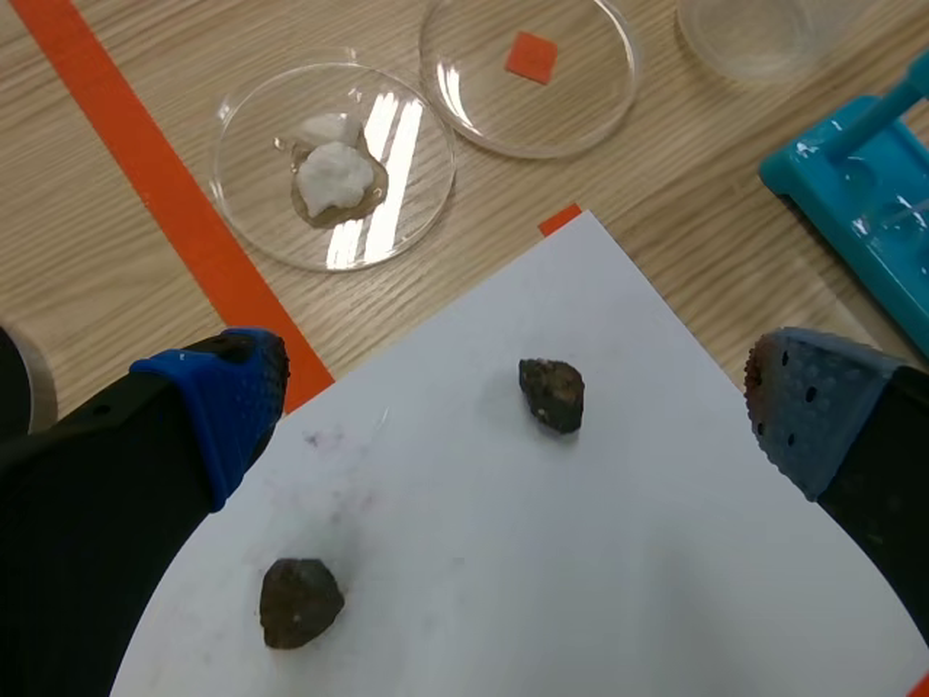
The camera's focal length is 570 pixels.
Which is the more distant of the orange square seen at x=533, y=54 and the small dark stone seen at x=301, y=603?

the orange square

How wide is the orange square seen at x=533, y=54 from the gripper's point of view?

0.02 metres

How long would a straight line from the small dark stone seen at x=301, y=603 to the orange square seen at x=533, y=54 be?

0.23 metres

